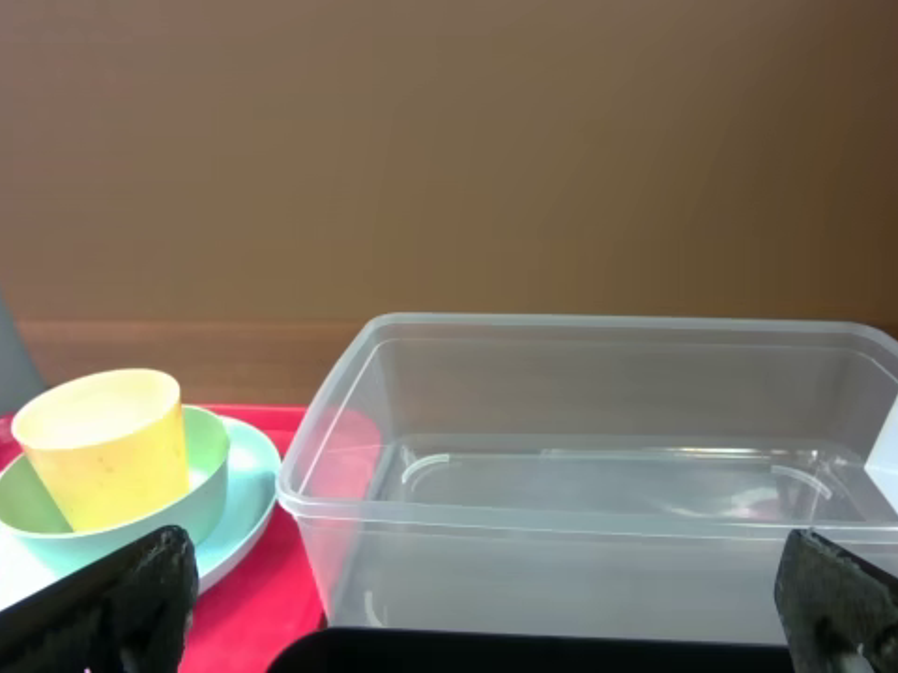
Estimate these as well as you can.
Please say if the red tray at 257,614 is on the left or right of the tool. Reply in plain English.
Left, judging by the image.
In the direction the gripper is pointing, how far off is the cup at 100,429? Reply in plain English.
18.2cm in the pointing direction.
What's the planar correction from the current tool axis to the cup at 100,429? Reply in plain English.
Move the gripper 19.5cm to the left and 9.8cm down.
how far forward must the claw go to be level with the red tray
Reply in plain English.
Close to 14.7cm.
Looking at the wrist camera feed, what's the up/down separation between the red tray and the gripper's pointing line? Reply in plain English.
That's 18.5cm down, gripper frame.
